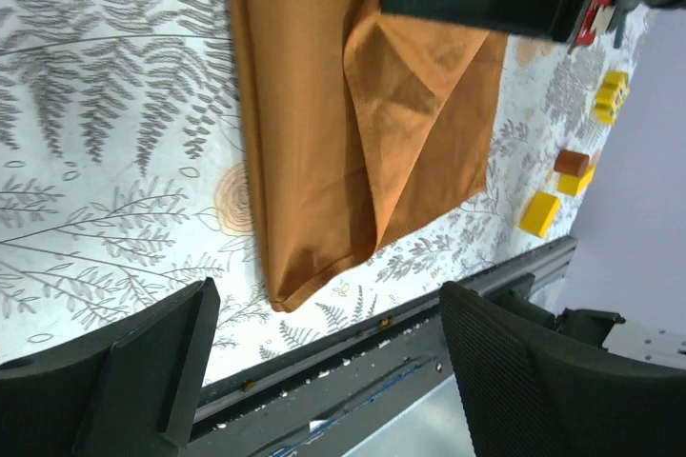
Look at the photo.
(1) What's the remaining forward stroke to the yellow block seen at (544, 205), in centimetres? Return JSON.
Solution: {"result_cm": 26}
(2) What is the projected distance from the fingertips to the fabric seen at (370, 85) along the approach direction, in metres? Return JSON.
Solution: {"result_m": 0.13}
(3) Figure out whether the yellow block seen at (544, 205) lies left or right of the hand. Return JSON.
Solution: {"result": "right"}
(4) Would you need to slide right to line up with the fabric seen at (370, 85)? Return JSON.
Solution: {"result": true}
